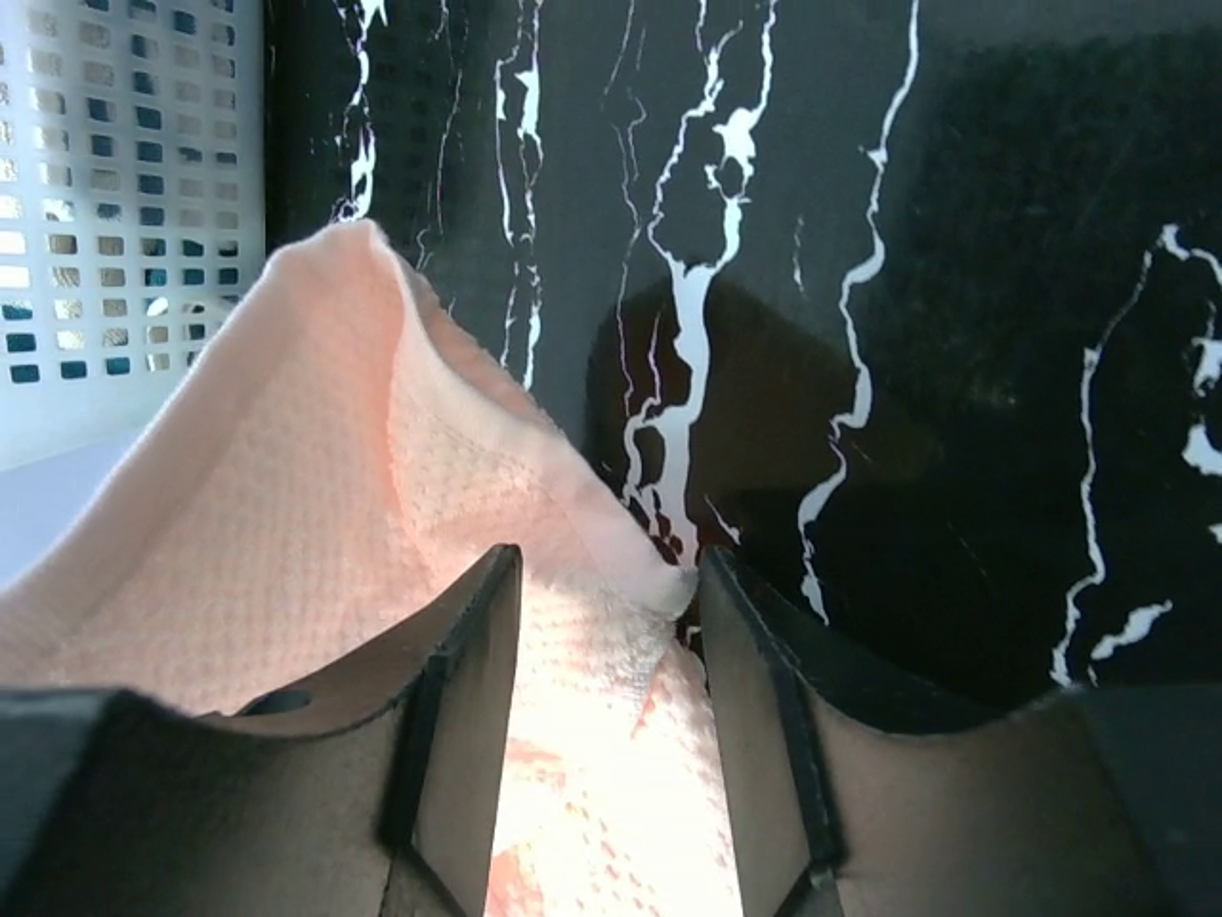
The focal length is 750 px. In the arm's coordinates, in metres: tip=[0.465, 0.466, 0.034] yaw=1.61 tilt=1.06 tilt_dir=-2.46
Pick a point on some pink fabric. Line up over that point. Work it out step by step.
Pink fabric: at (344, 478)
Spot straight below the gripper: (635, 558)
Gap right in the image ≈ -0.044 m
Gap up in the image ≈ 0.017 m
Image right, in the arm's axes = (cos(yaw), sin(yaw)) = (cos(1.61), sin(1.61)) = (-0.039, 0.999)
Image up, in the arm's axes = (-sin(yaw), cos(yaw)) = (-0.999, -0.039)
Move = gap right × image right + gap up × image up = -0.044 × (-0.039, 0.999) + 0.017 × (-0.999, -0.039) = (-0.015, -0.045) m
Goal = tip + move = (0.465, 0.466) + (-0.015, -0.045) = (0.450, 0.421) m
Distance to move = √((-0.015)² + (-0.045)²) = 0.047 m
Lined up before the move (within 0.02 m)? 0.047 ≥ 0.02, so no
